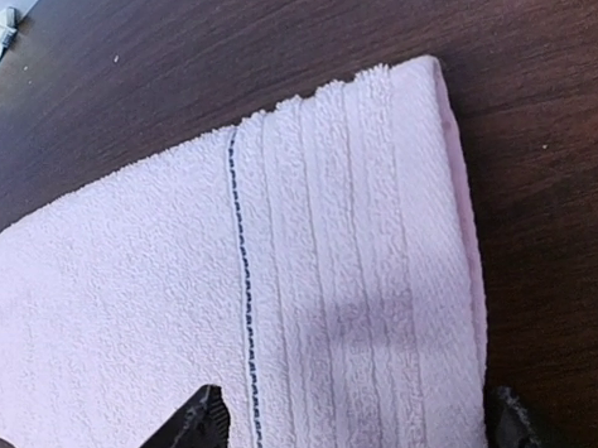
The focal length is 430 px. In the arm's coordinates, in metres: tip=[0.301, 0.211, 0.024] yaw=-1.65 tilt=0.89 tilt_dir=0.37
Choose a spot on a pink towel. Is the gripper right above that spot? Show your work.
Pink towel: at (284, 260)
Going straight down, the gripper lands at: (370, 403)
Gap right in the image ≈ -0.024 m
Gap up in the image ≈ 0.039 m
Image right, in the arm's axes = (cos(yaw), sin(yaw)) = (cos(-1.65), sin(-1.65)) = (-0.079, -0.997)
Image up, in the arm's axes = (-sin(yaw), cos(yaw)) = (0.997, -0.079)
Move = gap right × image right + gap up × image up = -0.024 × (-0.079, -0.997) + 0.039 × (0.997, -0.079) = (0.041, 0.021) m
Goal = tip + move = (0.301, 0.211) + (0.041, 0.021) = (0.342, 0.232) m
Length of the move = √(0.041² + 0.021²) = 0.046 m
Lined up (within 0.02 m)? 0.046 ≥ 0.02, so no
